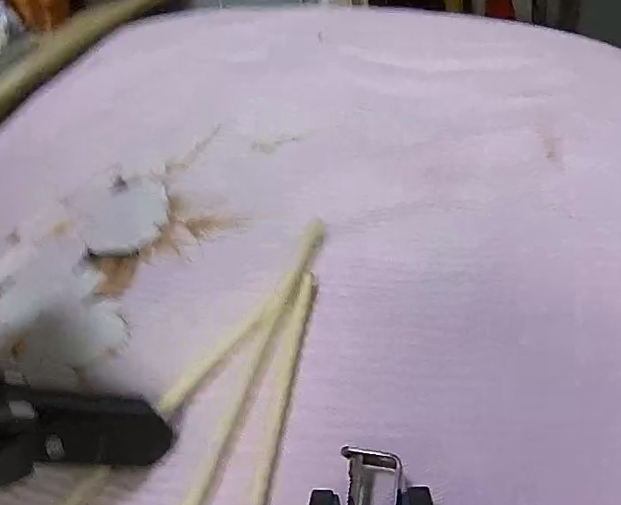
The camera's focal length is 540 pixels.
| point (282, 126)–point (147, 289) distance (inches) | 5 |
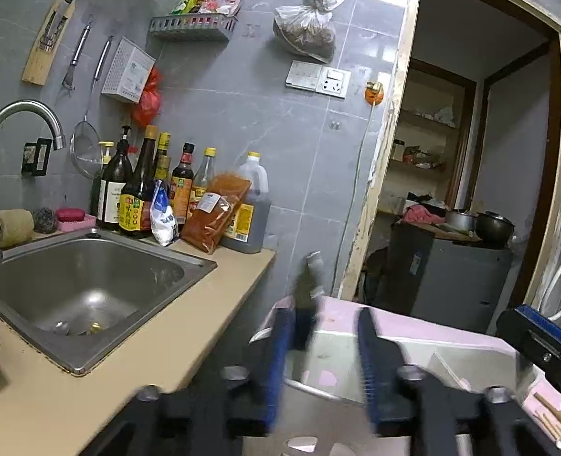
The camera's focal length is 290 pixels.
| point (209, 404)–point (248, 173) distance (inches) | 28 |
